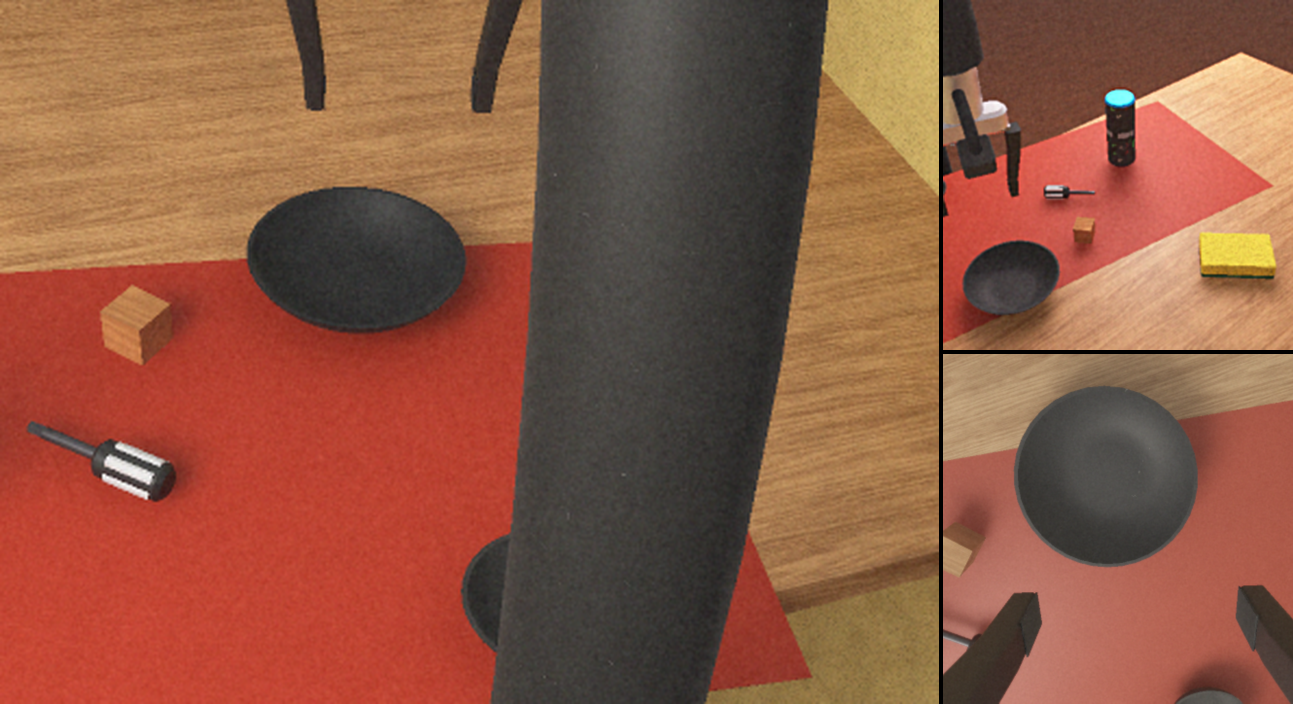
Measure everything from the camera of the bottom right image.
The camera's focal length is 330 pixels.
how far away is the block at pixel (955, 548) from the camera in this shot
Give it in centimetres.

Close to 26.5 centimetres.

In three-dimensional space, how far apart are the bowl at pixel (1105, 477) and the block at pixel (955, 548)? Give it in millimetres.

Around 133 millimetres, point to point.

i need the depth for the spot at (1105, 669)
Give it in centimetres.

Roughly 34.5 centimetres from the viewpoint.

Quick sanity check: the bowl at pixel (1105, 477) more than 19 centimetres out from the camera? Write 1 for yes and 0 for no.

1

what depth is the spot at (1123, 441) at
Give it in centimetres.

I'd estimate 25.7 centimetres.

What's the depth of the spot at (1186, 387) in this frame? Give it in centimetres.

Looks like 24.6 centimetres.

